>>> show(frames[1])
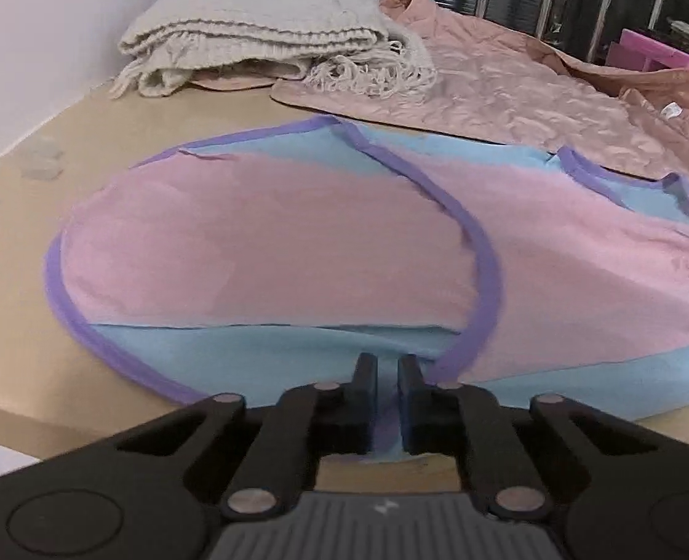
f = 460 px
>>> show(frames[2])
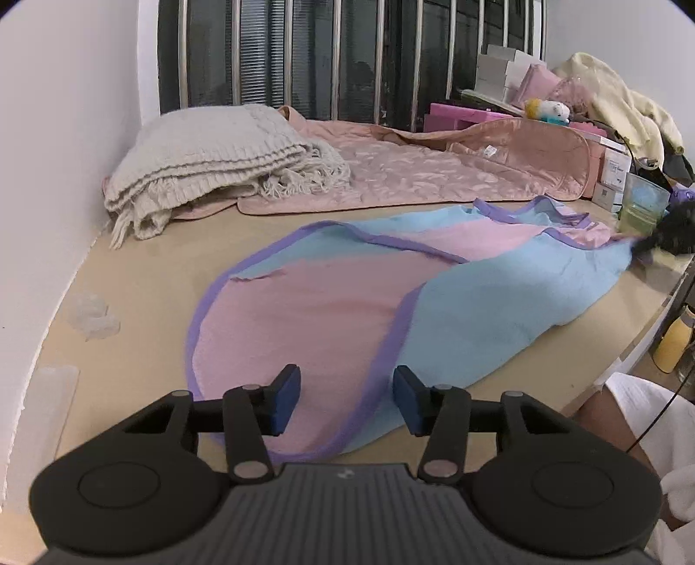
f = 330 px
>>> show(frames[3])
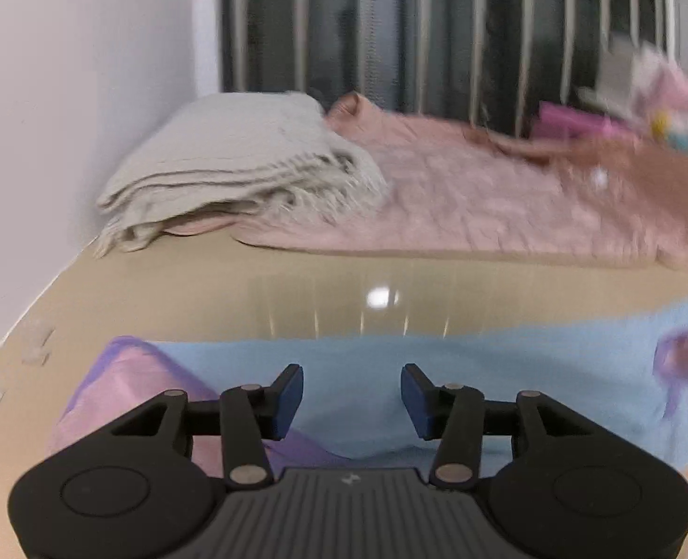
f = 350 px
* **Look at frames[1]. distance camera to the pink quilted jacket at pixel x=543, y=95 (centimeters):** 55.6
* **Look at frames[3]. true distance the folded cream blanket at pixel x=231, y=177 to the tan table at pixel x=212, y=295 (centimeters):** 14.1
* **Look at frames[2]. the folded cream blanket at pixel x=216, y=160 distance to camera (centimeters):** 35.6
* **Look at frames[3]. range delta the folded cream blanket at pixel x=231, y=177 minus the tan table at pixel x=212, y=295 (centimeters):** 7.6
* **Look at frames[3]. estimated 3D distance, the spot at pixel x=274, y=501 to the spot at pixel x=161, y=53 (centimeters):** 72.8
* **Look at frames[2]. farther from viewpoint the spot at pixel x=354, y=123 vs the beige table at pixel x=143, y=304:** spot at pixel x=354, y=123
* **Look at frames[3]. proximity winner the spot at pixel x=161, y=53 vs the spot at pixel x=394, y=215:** spot at pixel x=394, y=215
